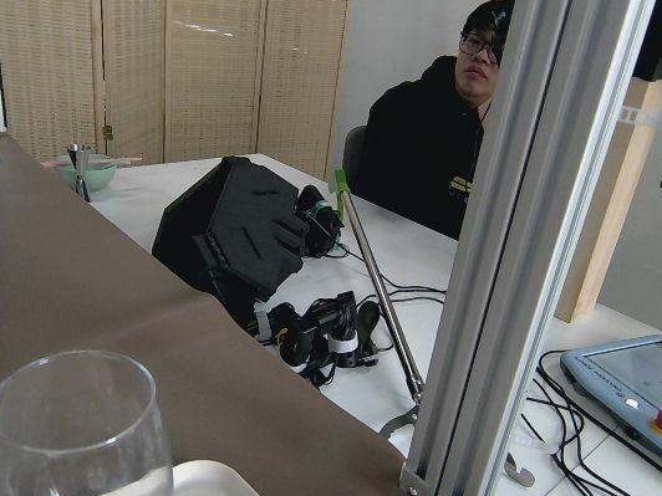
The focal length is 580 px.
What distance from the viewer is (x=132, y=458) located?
0.220 m

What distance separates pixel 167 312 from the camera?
0.657 m

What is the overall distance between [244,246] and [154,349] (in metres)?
0.242

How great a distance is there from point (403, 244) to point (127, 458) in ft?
3.420

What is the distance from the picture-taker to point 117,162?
50.91 inches

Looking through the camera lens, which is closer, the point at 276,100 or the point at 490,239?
the point at 490,239

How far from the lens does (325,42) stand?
2438mm

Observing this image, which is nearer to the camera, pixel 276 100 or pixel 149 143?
pixel 149 143

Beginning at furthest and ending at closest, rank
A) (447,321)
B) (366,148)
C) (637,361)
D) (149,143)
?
(149,143)
(366,148)
(637,361)
(447,321)

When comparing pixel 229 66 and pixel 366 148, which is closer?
pixel 366 148

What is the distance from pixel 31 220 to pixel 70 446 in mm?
685

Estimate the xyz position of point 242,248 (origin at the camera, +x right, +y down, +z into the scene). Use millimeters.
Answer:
(-123, 0, 793)

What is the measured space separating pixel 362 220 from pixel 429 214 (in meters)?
0.183

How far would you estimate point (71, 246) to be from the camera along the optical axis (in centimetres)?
78.0

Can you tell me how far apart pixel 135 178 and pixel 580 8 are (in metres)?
1.221

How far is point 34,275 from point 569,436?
688 mm

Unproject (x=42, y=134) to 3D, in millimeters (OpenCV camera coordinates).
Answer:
(-871, -343, 1709)

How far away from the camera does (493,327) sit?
1.212ft

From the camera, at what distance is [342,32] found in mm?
2471

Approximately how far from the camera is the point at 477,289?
0.373 metres

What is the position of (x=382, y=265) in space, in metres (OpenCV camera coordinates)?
(0.100, 0.034, 1.116)

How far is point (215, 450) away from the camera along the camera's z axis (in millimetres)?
474

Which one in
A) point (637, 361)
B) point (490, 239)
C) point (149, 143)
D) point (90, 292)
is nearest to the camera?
point (490, 239)
